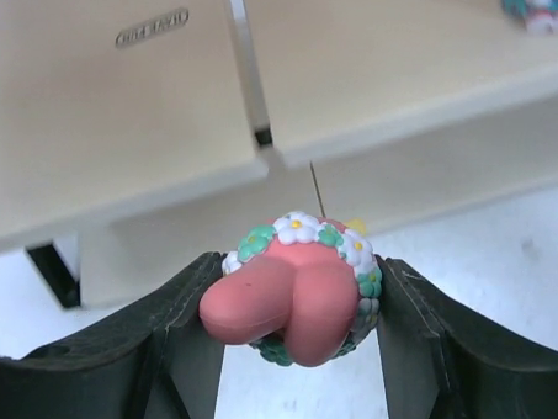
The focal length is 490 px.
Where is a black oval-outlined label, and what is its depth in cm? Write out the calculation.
Location: (174, 20)
Edge pixels: (115, 42), (189, 14)
Size in the image = sqrt((189 - 115)**2 + (42 - 14)**2) = 79 px
True size ~ 4.2 cm
Depth = focal length * true size / size in the image = 490 * 4.2 / 79 = 26.1 cm
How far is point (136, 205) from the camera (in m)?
0.229
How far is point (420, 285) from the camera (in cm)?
10.6
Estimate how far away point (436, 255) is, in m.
0.408
